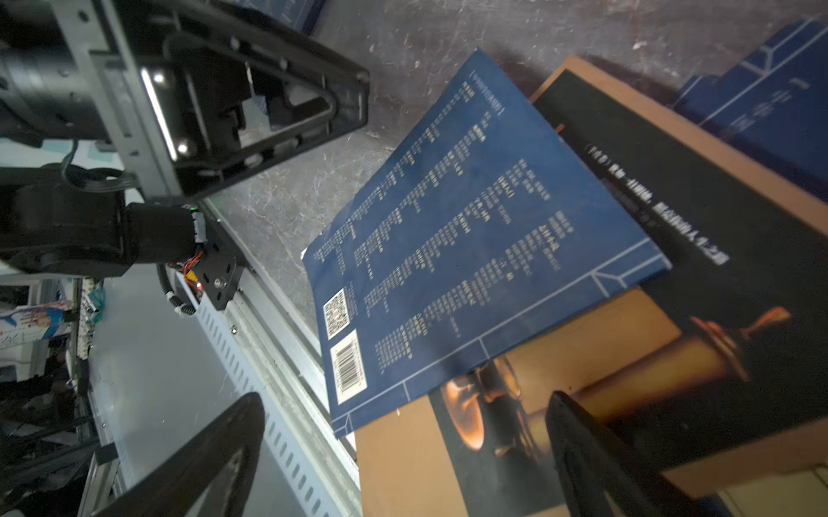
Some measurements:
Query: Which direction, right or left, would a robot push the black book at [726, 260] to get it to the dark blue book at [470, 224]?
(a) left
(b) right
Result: a
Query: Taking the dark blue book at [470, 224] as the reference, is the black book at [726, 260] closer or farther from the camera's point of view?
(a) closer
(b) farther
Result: a
